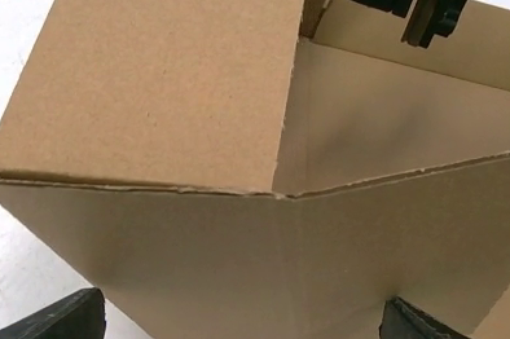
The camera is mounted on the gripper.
Operator: Estimate the left/right move needed to align the gripper with the box at pixel (253, 181).
Robot: 0.4 centimeters to the right
